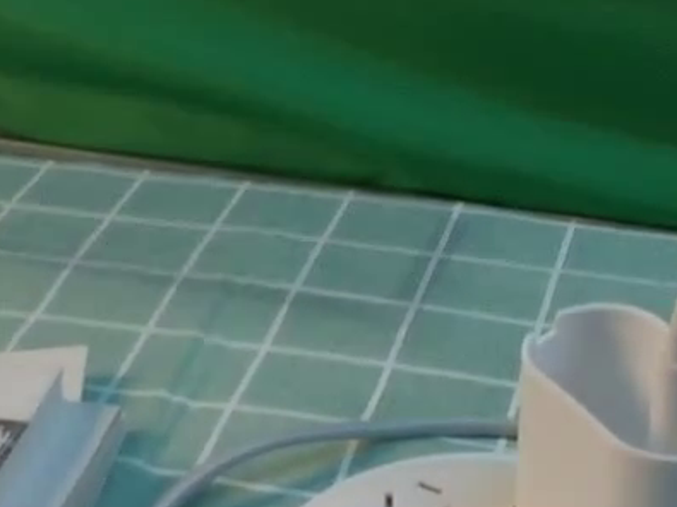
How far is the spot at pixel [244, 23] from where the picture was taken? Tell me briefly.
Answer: Looks like 0.664 metres.
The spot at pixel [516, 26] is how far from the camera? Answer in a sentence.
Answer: It's about 0.631 metres away.
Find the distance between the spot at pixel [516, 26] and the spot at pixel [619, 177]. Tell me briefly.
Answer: 0.073 metres
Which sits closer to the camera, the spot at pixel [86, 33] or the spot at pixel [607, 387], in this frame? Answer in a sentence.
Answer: Pretty sure it's the spot at pixel [607, 387].
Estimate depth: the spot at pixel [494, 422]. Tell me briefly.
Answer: Around 0.523 metres.
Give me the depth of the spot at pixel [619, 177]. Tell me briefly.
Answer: 0.636 metres.
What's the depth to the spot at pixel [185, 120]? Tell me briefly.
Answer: 0.682 metres from the camera.
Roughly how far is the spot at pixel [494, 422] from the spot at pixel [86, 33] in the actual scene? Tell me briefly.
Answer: Around 0.270 metres.
